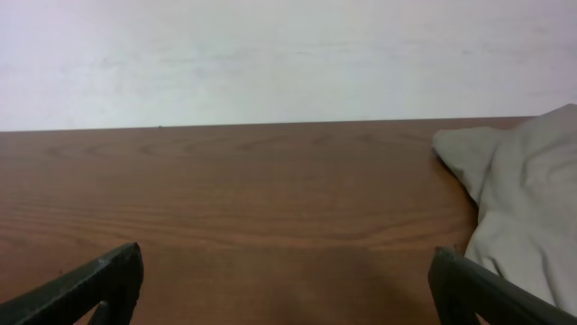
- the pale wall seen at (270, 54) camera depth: 540mm
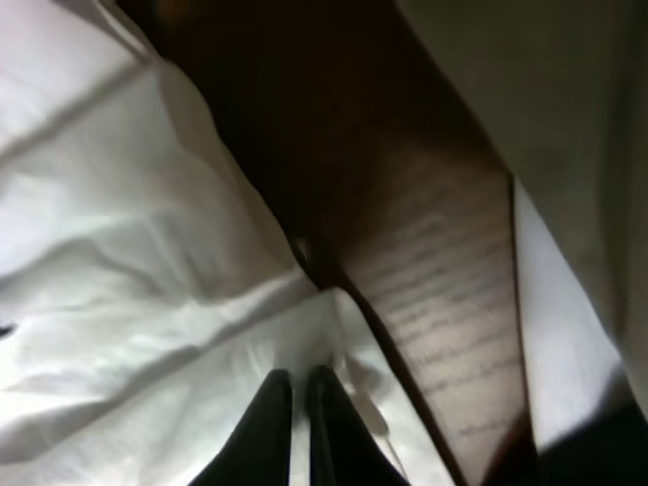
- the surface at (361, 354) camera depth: 111mm
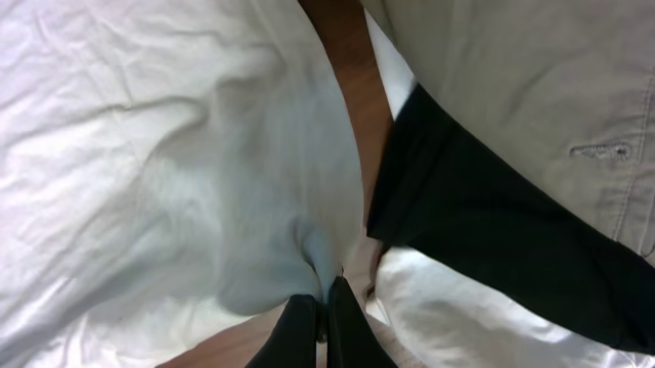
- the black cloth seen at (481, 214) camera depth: 197mm
